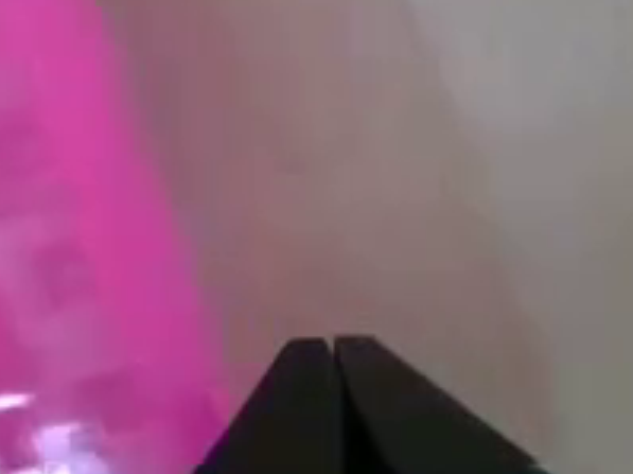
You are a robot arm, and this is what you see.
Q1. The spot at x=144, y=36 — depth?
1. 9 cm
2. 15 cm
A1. 2. 15 cm

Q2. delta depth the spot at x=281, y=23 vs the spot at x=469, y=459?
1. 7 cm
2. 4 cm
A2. 1. 7 cm

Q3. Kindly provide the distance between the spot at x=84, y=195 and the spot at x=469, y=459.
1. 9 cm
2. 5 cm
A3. 1. 9 cm

